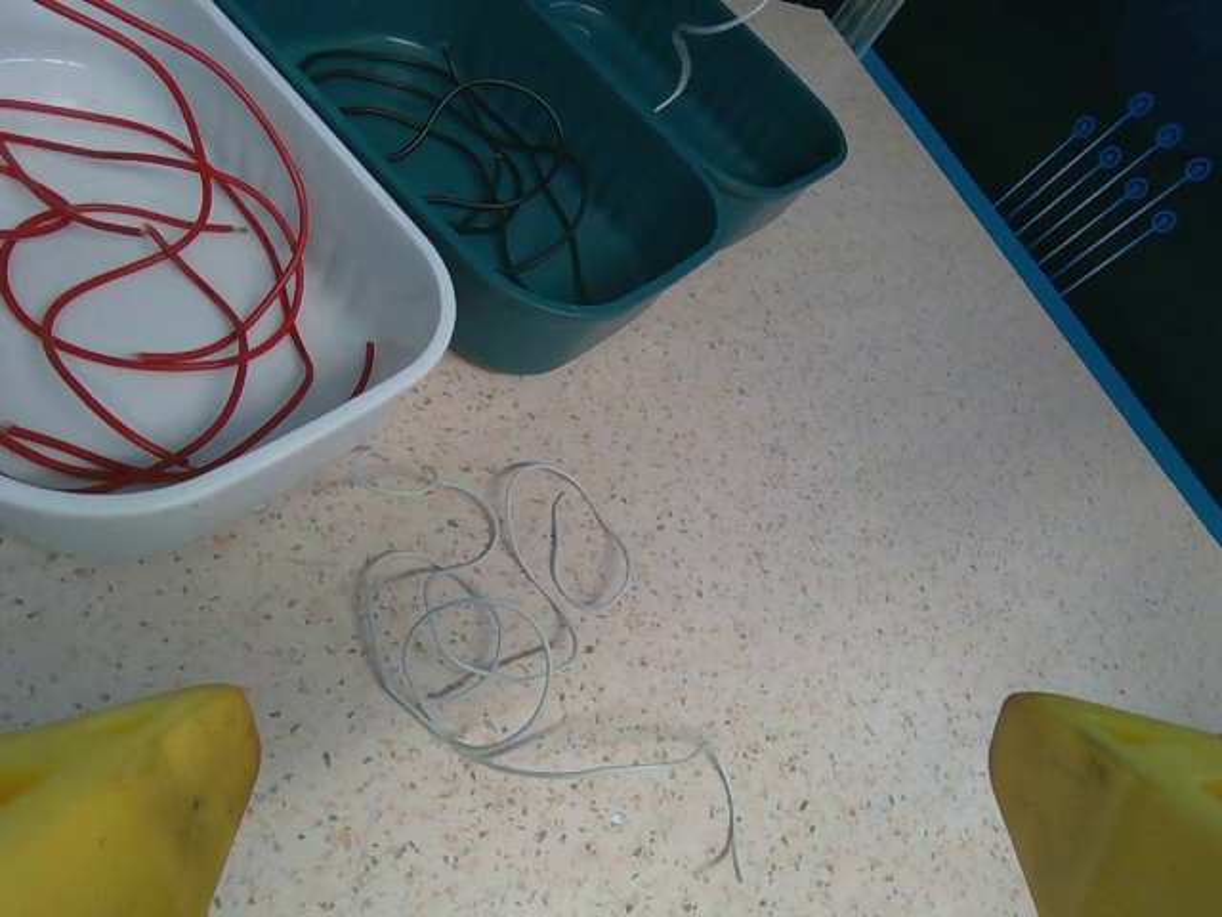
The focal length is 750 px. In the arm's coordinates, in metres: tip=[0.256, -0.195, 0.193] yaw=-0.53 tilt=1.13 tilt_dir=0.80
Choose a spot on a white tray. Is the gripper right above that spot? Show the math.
White tray: at (379, 287)
Spot straight below the gripper: (359, 863)
Gap right in the picture ≈ -0.039 m (measured parallel to the ground, though from here the point appears right of the landing spot)
Gap up in the picture ≈ 0.199 m
Picture right, in the arm's axes = (cos(yaw), sin(yaw)) = (cos(-0.53), sin(-0.53)) = (0.863, -0.506)
Picture up, in the arm's axes = (-sin(yaw), cos(yaw)) = (0.506, 0.863)
Move = gap right * picture right + gap up * picture up = -0.039 * (0.863, -0.506) + 0.199 * (0.506, 0.863) = (0.067, 0.191) m
New position = tip + move = (0.256, -0.195) + (0.067, 0.191) = (0.323, -0.004) m
Distance to move = sqrt(0.067^2 + 0.191^2) = 0.202 m
Lined up (within 0.02 m)? 0.202 >= 0.02, so no
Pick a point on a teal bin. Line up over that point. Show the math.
Teal bin: at (646, 230)
Spot straight below the gripper: (359, 863)
Gap right in the picture ≈ 0.087 m
Gap up in the picture ≈ 0.309 m
Picture right, in the arm's axes = (cos(yaw), sin(yaw)) = (cos(-0.53), sin(-0.53)) = (0.863, -0.506)
Picture up, in the arm's axes = (-sin(yaw), cos(yaw)) = (0.506, 0.863)
Move = gap right * picture right + gap up * picture up = 0.087 * (0.863, -0.506) + 0.309 * (0.506, 0.863) = (0.231, 0.223) m
New position = tip + move = (0.256, -0.195) + (0.231, 0.223) = (0.487, 0.028) m
Distance to move = sqrt(0.231^2 + 0.223^2) = 0.321 m
Lined up before the move (within 0.02 m)? 0.321 >= 0.02, so no
